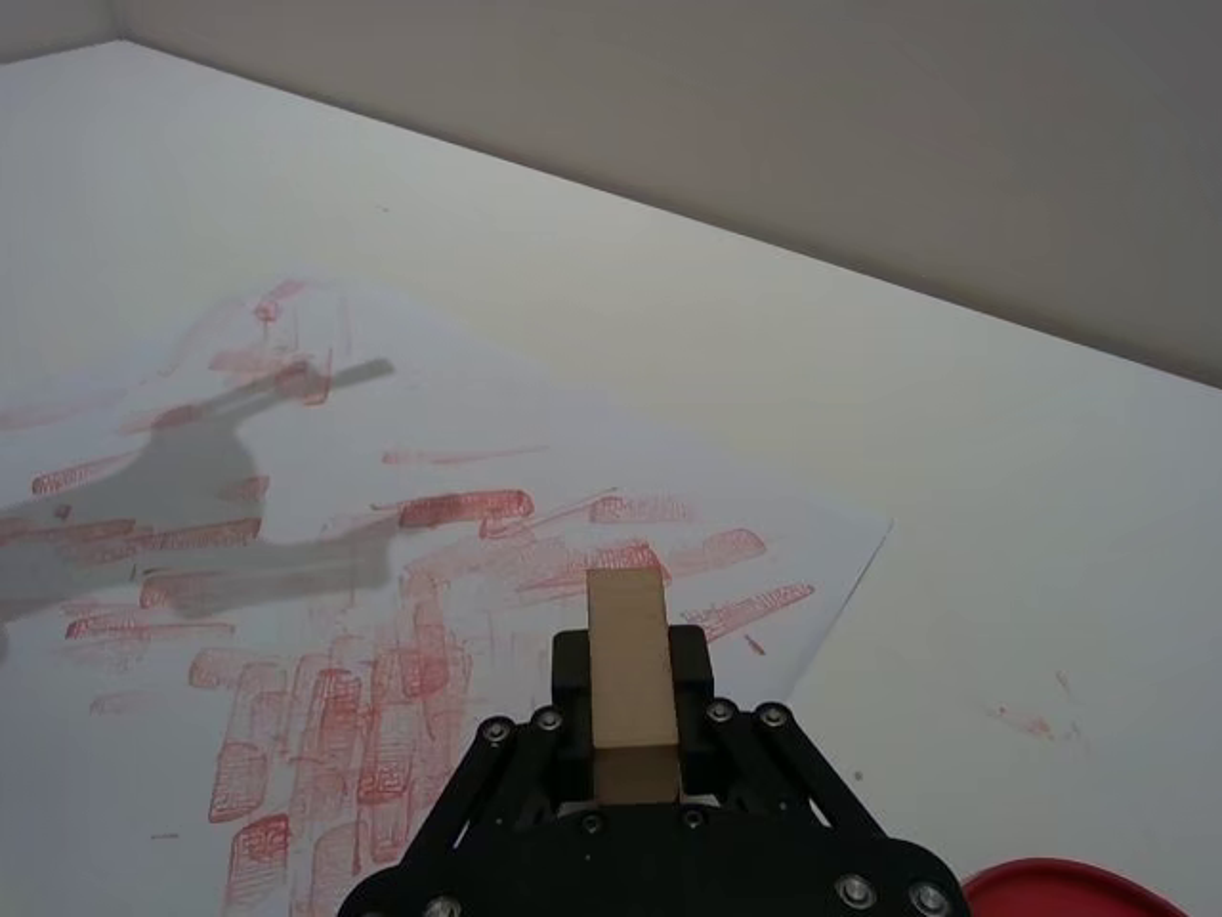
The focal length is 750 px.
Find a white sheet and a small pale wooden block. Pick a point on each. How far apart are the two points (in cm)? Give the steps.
White sheet: pixel (629, 442), depth ≈ 25.9 cm
Small pale wooden block: pixel (629, 675), depth ≈ 15.1 cm
Gap in the image plane ≈ 4.9 cm
Depth gap = 25.9 − 15.1 = 10.8 cm
Distance = √(gap in the image plane² + depth gap²) = √(4.9² + 10.8²) = 11.9 cm
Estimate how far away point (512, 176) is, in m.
0.417
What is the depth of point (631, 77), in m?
0.374
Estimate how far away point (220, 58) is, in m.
0.542
